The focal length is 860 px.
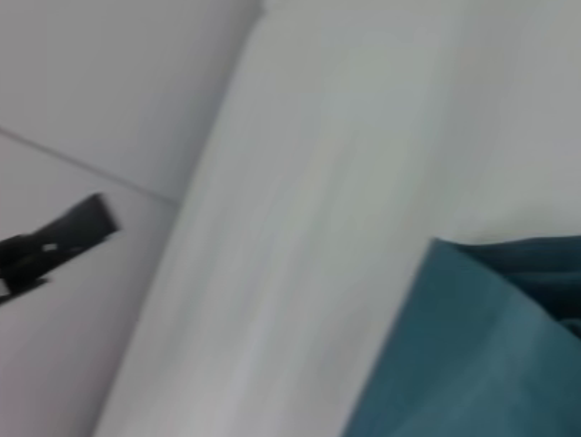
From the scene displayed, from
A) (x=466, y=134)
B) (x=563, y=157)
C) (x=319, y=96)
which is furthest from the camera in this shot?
(x=319, y=96)

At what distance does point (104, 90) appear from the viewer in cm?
89.5

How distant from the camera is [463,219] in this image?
42.6 cm

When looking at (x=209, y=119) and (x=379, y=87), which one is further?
(x=209, y=119)

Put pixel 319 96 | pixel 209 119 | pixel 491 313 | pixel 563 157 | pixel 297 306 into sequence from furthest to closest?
pixel 209 119 > pixel 319 96 > pixel 297 306 > pixel 563 157 > pixel 491 313

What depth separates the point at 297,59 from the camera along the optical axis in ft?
2.417

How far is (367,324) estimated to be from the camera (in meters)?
0.467

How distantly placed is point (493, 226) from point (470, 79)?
106 millimetres

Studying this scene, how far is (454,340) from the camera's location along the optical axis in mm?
340

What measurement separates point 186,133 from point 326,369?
49.2cm

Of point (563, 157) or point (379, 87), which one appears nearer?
point (563, 157)

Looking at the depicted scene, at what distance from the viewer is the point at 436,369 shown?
1.125 feet

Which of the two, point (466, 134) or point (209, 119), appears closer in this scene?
point (466, 134)

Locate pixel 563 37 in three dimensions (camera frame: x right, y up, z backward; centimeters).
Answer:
(13.1, 8.7, -41.2)

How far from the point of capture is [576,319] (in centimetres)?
31.6

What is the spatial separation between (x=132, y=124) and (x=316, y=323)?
0.455 m

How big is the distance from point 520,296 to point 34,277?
219mm

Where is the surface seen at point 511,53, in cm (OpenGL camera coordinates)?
(11.5, 8.6, -44.5)

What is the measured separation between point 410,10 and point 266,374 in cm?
25.8

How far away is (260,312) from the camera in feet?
1.980

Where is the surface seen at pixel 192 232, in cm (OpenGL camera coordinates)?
(-9.2, -1.3, -81.3)

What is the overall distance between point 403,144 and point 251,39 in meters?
0.412

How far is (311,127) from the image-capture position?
649 mm
